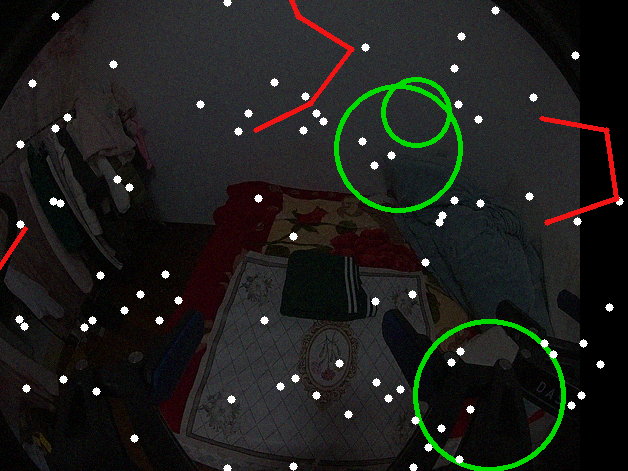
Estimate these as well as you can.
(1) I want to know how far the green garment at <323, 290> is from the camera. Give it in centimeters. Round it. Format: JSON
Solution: {"value_cm": 83}
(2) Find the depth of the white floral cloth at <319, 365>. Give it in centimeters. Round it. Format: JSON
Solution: {"value_cm": 66}
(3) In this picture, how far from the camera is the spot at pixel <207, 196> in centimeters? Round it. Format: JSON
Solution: {"value_cm": 157}
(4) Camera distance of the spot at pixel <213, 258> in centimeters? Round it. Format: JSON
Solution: {"value_cm": 98}
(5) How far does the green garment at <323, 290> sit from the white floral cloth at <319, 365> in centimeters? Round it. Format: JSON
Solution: {"value_cm": 29}
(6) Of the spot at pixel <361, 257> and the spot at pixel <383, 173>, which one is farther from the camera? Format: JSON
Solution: {"value": "spot at pixel <383, 173>"}
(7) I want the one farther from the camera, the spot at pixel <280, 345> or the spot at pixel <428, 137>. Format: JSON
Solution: {"value": "spot at pixel <428, 137>"}
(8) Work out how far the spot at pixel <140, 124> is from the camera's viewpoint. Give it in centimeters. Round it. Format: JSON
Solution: {"value_cm": 113}
